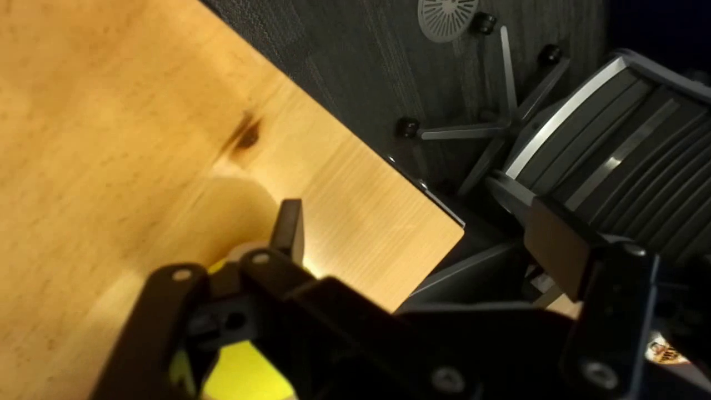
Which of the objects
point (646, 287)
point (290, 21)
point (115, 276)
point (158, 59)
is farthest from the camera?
point (290, 21)

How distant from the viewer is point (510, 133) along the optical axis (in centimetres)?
115.5

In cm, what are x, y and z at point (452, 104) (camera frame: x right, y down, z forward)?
(26.1, -26.2, 109.8)

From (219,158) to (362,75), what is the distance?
0.823 m

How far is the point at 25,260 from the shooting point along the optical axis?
144mm

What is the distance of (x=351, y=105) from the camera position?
0.959 meters

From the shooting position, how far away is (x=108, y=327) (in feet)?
0.572

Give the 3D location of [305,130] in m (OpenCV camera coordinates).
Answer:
(-0.022, -0.030, 0.174)

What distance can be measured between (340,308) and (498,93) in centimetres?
119.4

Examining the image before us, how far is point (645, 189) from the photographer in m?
0.921

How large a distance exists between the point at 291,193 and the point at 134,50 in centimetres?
8.2

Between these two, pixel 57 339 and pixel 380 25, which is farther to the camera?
pixel 380 25

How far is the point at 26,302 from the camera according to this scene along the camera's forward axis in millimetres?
152

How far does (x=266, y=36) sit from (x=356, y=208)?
69.3 cm

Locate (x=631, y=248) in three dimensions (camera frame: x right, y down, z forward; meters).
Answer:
(0.074, 0.013, 0.110)

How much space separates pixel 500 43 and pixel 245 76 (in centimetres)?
107.9

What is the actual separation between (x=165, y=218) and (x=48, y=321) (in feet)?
0.199

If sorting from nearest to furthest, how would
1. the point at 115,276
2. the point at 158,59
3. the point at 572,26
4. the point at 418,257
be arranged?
the point at 158,59, the point at 115,276, the point at 418,257, the point at 572,26

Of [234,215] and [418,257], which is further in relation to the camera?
[418,257]

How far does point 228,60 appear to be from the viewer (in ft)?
0.474

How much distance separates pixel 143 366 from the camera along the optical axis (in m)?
0.074

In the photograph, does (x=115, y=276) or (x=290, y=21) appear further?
(x=290, y=21)

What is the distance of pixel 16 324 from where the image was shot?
155 millimetres
